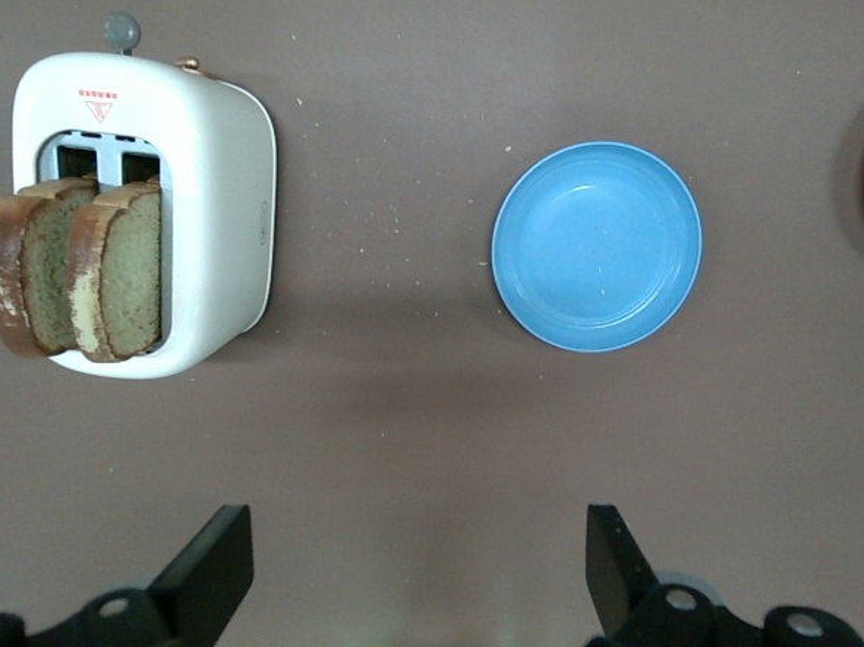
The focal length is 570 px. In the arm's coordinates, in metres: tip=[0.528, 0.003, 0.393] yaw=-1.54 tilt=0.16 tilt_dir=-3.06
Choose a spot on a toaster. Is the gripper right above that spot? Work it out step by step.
Toaster: pixel (125, 119)
Spot straight below the gripper: (442, 263)
Gap right in the picture ≈ -0.200 m
Gap up in the picture ≈ 0.129 m
Picture right, in the arm's axes = (cos(yaw), sin(yaw)) = (cos(-1.54), sin(-1.54)) = (0.031, -1.000)
Picture up, in the arm's axes = (-sin(yaw), cos(yaw)) = (1.000, 0.031)
Move = gap right × picture right + gap up × picture up = -0.200 × (0.031, -1.000) + 0.129 × (1.000, 0.031) = (0.123, 0.204) m
Target = tip + move = (0.528, 0.003) + (0.123, 0.204) = (0.651, 0.207) m
Length of the move = √(0.123² + 0.204²) = 0.238 m
Lined up (within 0.02 m)? 0.238 ≥ 0.02, so no
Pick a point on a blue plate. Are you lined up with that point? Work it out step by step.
Blue plate: pixel (596, 240)
Spot straight below the gripper: (442, 263)
Gap right in the picture ≈ 0.149 m
Gap up in the picture ≈ 0.019 m
Picture right, in the arm's axes = (cos(yaw), sin(yaw)) = (cos(-1.54), sin(-1.54)) = (0.031, -1.000)
Picture up, in the arm's axes = (-sin(yaw), cos(yaw)) = (1.000, 0.031)
Move = gap right × picture right + gap up × picture up = 0.149 × (0.031, -1.000) + 0.019 × (1.000, 0.031) = (0.024, -0.148) m
Target = tip + move = (0.528, 0.003) + (0.024, -0.148) = (0.552, -0.145) m
Length of the move = √(0.024² + (-0.148)²) = 0.150 m
Lined up (within 0.02 m)? 0.150 ≥ 0.02, so no
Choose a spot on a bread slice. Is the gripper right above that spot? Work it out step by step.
Bread slice: pixel (28, 223)
Spot straight below the gripper: (442, 263)
Gap right in the picture ≈ -0.229 m
Gap up in the picture ≈ 0.069 m
Picture right, in the arm's axes = (cos(yaw), sin(yaw)) = (cos(-1.54), sin(-1.54)) = (0.031, -1.000)
Picture up, in the arm's axes = (-sin(yaw), cos(yaw)) = (1.000, 0.031)
Move = gap right × picture right + gap up × picture up = -0.229 × (0.031, -1.000) + 0.069 × (1.000, 0.031) = (0.062, 0.231) m
Target = tip + move = (0.528, 0.003) + (0.062, 0.231) = (0.590, 0.234) m
Length of the move = √(0.062² + 0.231²) = 0.239 m
Lined up (within 0.02 m)? 0.239 ≥ 0.02, so no
